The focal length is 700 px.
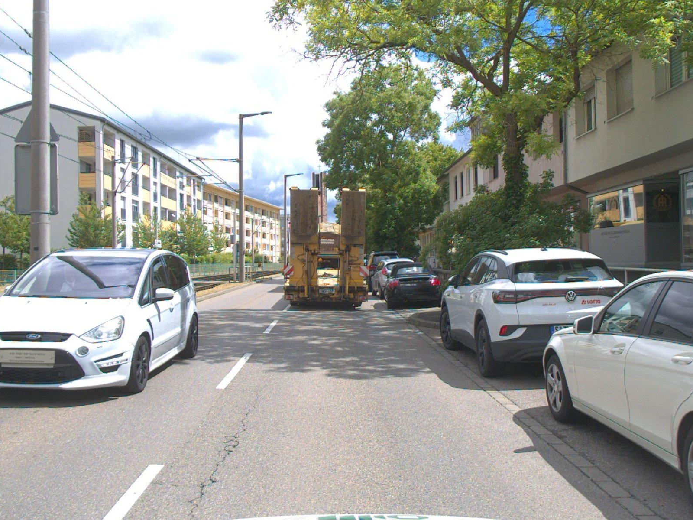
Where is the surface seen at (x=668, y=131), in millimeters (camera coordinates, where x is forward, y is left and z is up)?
(15788, -7241, 2741)

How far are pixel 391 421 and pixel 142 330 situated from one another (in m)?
3.03

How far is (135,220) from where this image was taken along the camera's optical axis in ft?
229

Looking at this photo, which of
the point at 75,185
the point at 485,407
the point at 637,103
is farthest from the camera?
the point at 75,185

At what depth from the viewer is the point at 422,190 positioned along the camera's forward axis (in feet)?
150

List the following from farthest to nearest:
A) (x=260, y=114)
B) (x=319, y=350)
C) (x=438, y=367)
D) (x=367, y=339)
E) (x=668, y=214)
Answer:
1. (x=260, y=114)
2. (x=668, y=214)
3. (x=367, y=339)
4. (x=319, y=350)
5. (x=438, y=367)

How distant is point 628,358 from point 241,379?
16.6 feet

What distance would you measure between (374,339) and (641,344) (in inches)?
340

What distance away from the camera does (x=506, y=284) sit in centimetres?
874

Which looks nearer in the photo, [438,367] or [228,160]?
[438,367]

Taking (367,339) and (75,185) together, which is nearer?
(367,339)

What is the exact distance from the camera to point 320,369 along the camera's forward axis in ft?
31.8

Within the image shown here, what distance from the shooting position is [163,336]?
29.1 feet

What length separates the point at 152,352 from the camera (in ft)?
27.2

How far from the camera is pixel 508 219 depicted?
16.6 meters

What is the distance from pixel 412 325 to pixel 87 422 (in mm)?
10415

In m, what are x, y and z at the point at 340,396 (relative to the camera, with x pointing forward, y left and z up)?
(7.85, 0.07, -1.46)

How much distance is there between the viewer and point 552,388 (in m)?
7.05

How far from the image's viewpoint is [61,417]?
22.2ft

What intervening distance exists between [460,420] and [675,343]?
253cm

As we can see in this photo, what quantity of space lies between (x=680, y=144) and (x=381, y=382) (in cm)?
1038

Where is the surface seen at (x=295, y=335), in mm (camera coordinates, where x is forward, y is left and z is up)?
(14046, 1035, -1435)
